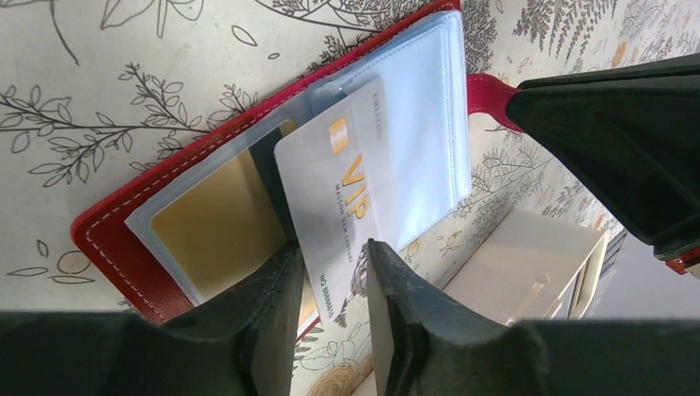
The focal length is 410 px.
Query: Please tell me the depth of pixel (166, 159) as seen from the camera.
Result: Approx. 4.4 inches
Query: what's the real distance pixel (87, 278) to pixel (552, 266)
Result: Approx. 9.6 inches
Query: What depth would a depth sensor at the camera report for pixel (567, 258)?
Result: Approx. 9.9 inches
Query: I want to know how far pixel (87, 278) is from the camera.
Result: Approx. 4.3 inches
Query: Estimate how far from the lens pixel (695, 208) is.
Result: Approx. 5.7 inches
